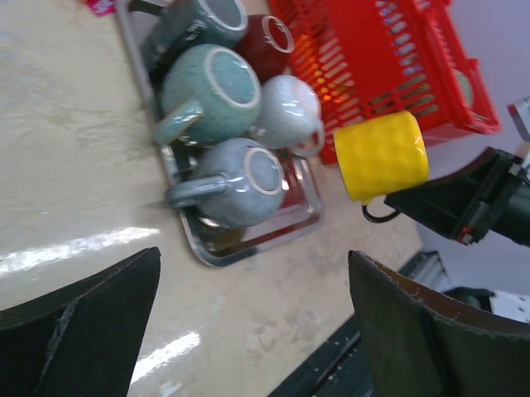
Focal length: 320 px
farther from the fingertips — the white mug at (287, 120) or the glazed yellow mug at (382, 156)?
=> The white mug.
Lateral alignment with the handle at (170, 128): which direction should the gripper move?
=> Left.
